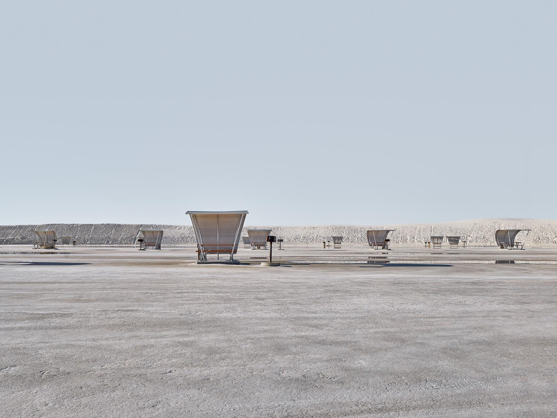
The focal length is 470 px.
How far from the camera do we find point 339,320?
6820 mm

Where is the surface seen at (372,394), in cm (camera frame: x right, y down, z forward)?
(75, 148, 372)

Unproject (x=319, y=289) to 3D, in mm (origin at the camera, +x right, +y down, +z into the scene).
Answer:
(913, 1822, 10500)

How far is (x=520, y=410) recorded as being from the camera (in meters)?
3.42

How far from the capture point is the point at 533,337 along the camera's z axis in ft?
18.8

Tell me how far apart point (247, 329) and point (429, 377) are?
8.57 feet

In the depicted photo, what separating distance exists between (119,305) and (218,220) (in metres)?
13.5

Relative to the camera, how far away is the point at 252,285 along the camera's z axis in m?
11.3

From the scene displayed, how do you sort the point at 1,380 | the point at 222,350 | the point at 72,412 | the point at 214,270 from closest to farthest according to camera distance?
the point at 72,412, the point at 1,380, the point at 222,350, the point at 214,270

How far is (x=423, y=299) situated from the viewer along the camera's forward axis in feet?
29.6

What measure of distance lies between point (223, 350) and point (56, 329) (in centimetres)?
251

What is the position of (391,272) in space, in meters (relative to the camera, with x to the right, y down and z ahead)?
(3.84, 2.15, 15.88)

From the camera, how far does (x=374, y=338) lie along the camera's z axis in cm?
566

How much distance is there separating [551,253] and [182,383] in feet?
124

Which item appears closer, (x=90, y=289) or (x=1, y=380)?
(x=1, y=380)

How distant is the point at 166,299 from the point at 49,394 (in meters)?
5.18

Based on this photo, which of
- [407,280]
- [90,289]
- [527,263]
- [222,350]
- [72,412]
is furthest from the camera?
[527,263]

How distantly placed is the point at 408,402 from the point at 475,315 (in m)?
4.24

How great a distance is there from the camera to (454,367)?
446cm

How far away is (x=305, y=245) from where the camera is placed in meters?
77.2

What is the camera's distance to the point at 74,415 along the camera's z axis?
3.29 meters

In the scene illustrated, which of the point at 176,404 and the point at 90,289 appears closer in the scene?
the point at 176,404

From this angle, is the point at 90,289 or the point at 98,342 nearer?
the point at 98,342
